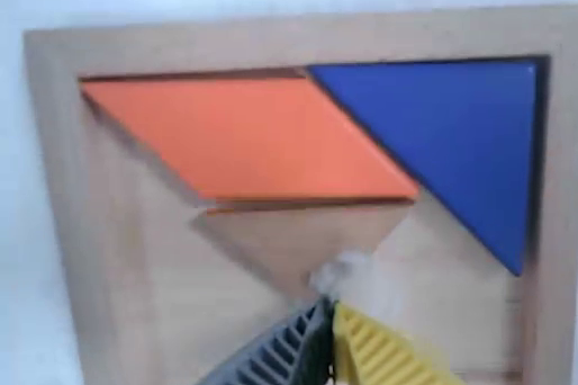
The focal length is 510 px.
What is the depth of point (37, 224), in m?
0.121
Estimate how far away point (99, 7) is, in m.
0.109
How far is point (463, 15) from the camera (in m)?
0.107
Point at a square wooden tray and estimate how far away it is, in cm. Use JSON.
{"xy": [86, 238], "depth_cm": 12.2}
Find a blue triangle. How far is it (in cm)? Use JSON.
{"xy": [460, 148], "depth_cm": 10.9}
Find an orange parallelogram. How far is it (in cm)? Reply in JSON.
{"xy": [242, 135], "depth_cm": 10.8}
